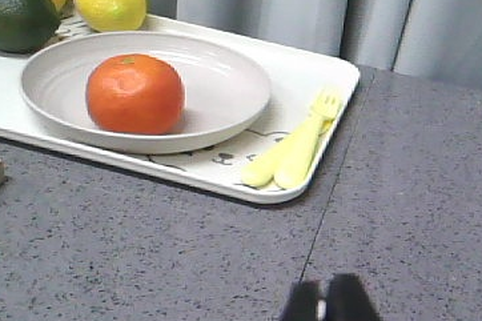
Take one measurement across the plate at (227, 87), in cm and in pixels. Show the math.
Actual size: about 19.4 cm
Opposite edges: (21, 92), (269, 92)
Apparent size = 269 - 21 = 248 px
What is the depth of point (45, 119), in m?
0.470
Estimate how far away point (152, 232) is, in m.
0.418
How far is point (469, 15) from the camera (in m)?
0.683
